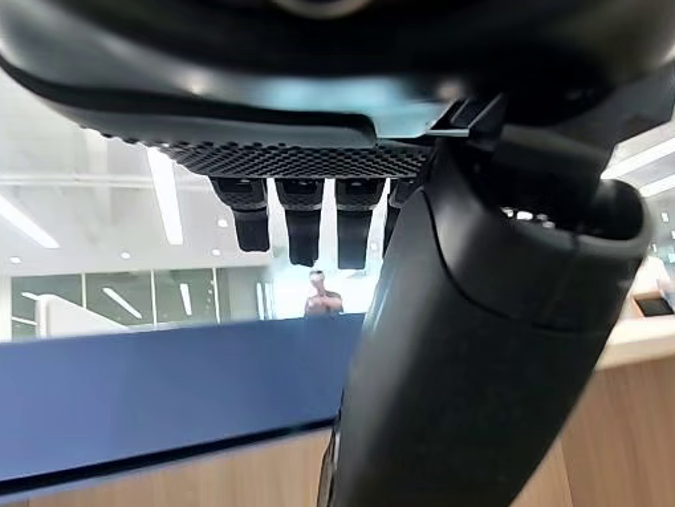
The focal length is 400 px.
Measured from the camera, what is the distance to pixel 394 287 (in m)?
0.06

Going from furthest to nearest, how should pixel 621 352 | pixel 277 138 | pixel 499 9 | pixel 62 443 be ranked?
pixel 621 352 > pixel 62 443 > pixel 277 138 > pixel 499 9

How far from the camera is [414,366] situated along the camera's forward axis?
0.06 meters

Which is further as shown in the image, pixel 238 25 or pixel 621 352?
pixel 621 352

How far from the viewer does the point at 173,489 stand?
456 millimetres

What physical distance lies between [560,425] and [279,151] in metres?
0.07

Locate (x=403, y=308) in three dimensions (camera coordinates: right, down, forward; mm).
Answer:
(10, 9, 62)

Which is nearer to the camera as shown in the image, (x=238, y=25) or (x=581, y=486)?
(x=238, y=25)

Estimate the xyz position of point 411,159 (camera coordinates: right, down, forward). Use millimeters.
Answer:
(15, -19, 82)

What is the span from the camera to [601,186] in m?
0.06

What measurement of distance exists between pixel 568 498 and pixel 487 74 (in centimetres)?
71.2

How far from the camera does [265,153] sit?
84mm

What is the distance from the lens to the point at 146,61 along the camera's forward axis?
0.160ft

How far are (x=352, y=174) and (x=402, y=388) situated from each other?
0.05 m

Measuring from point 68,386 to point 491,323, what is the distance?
0.375 feet

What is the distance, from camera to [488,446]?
2.50 inches

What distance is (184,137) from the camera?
0.06m

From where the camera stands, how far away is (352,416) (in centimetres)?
7.4

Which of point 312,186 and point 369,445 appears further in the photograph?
point 312,186

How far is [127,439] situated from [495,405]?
3.91 inches

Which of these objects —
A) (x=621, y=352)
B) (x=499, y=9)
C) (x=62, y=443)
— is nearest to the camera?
(x=499, y=9)

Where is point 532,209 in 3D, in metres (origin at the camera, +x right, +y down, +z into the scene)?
(0.028, -0.006, 0.058)
